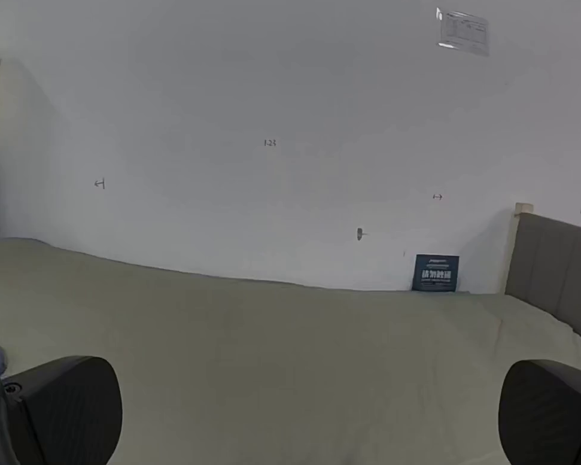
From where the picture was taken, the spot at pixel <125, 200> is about 116.1 cm away.
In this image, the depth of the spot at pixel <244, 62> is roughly 105.2 cm.
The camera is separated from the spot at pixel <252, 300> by 97.3 cm.
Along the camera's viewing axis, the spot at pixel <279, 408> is 52.4 cm out.
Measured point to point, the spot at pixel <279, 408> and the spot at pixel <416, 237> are 82.8 cm apart.
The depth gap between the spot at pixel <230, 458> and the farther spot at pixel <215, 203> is 74.2 cm.
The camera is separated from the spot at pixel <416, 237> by 115.2 cm.
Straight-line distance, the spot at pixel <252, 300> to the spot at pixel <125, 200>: 61.2 cm.
